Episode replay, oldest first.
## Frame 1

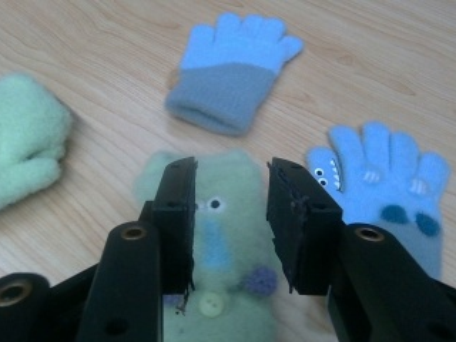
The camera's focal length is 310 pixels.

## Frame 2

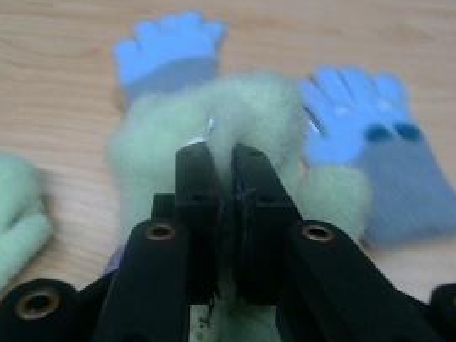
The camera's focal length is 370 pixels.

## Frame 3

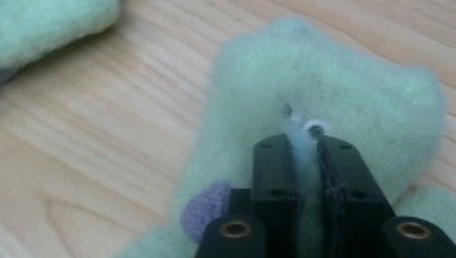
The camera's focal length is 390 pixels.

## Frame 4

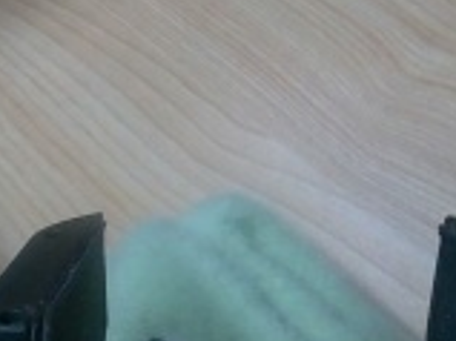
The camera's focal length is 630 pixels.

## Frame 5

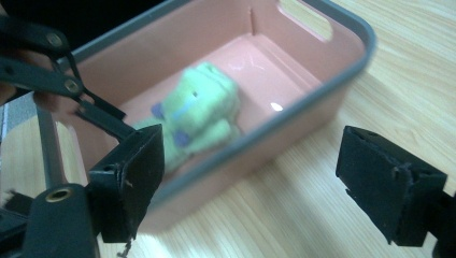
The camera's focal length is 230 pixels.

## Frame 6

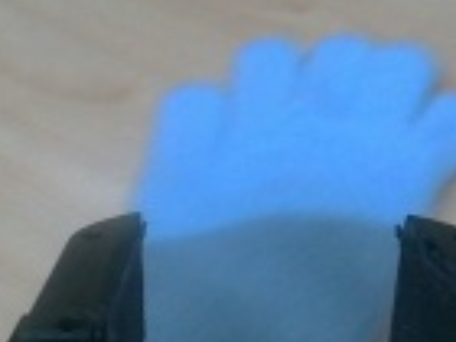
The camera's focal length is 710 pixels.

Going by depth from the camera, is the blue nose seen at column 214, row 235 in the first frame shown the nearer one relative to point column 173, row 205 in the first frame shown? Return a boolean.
false
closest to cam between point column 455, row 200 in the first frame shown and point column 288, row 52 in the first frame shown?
point column 455, row 200 in the first frame shown
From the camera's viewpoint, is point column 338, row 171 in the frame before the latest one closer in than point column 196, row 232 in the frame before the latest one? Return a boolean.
true
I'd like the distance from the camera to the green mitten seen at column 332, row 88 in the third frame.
about 9.4cm
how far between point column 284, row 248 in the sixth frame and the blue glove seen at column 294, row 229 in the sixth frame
about 0.6cm
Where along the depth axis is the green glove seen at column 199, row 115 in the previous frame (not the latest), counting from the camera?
about 21.3cm
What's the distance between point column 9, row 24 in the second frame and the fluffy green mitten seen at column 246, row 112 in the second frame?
about 31.6cm
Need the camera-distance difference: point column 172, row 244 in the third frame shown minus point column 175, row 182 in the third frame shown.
about -2.5cm
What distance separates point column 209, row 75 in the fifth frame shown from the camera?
about 23.0cm
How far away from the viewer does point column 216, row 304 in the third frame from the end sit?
about 12.0cm
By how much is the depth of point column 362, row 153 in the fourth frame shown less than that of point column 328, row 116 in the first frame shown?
3.3cm
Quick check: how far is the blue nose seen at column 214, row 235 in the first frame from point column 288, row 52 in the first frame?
about 16.6cm
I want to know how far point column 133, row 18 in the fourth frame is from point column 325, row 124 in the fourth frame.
about 9.9cm
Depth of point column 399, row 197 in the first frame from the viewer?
about 18.8cm
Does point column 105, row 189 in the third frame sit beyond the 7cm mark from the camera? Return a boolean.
true
